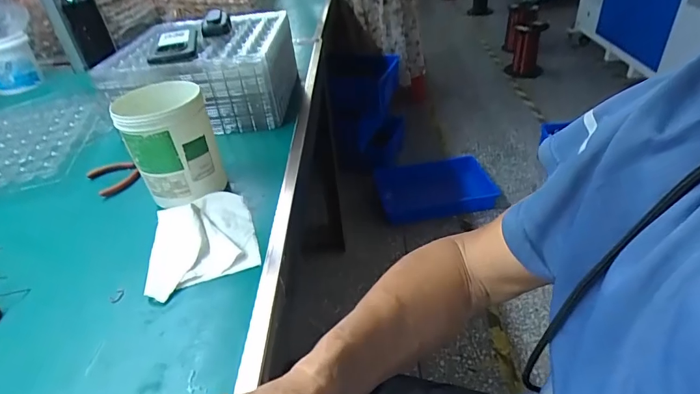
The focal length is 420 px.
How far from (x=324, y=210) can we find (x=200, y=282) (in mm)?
932

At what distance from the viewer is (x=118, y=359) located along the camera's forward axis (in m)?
0.385

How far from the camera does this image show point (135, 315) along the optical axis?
42.4 centimetres

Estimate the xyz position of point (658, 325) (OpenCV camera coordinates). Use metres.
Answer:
(0.145, 0.061, 0.200)

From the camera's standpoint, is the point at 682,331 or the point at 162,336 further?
the point at 162,336

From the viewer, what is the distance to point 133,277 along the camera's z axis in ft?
1.509

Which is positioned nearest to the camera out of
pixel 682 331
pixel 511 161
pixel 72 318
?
pixel 682 331

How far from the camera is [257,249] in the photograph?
0.478 metres

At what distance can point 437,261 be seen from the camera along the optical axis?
0.382 metres

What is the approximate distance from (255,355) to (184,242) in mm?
474

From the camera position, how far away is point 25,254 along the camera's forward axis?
50.1 centimetres

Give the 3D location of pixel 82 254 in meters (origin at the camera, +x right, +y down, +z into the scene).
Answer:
(-0.319, 0.069, 0.505)

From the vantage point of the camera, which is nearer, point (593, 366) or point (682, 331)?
point (682, 331)

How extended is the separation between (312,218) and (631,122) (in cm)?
117.0

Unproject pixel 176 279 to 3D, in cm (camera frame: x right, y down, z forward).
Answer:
(-18.3, 8.7, 44.8)

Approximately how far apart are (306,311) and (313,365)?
3.543 feet

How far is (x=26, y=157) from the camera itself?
0.662 meters

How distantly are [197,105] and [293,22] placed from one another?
38.60 inches

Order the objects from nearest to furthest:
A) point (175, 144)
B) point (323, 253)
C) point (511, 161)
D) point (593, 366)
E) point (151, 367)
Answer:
point (593, 366)
point (151, 367)
point (175, 144)
point (323, 253)
point (511, 161)

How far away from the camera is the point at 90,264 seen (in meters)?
0.491

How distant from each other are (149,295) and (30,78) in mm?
846

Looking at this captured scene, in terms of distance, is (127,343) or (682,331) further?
(127,343)

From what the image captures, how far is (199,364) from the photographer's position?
37.0 centimetres
